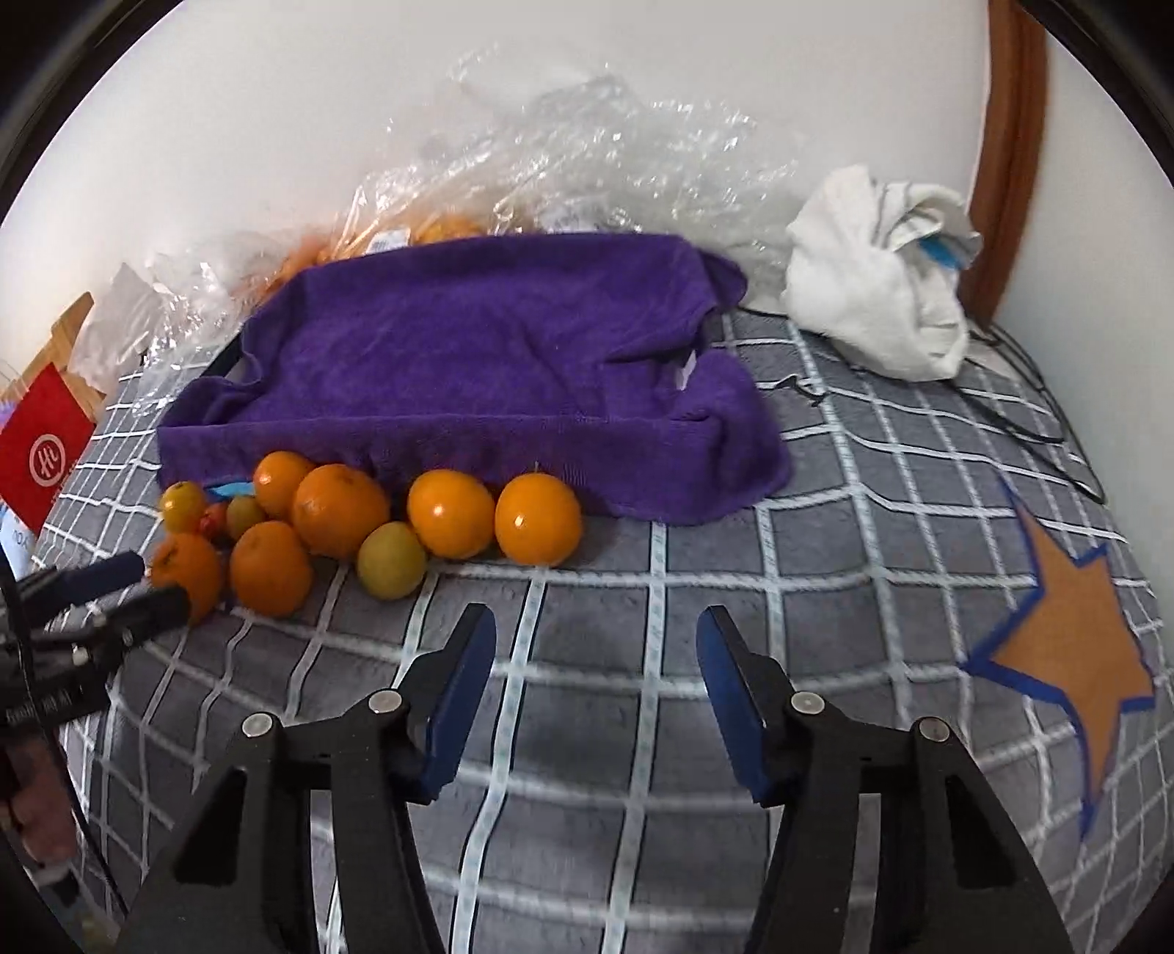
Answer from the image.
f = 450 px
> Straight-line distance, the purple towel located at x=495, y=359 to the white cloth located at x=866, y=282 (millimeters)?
It comes to 216 millimeters.
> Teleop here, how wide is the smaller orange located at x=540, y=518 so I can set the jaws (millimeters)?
It's about 31 millimeters across.
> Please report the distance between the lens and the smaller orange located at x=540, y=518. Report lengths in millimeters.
153 millimeters, roughly.
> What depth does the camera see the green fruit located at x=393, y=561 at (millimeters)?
Close to 151 millimeters.
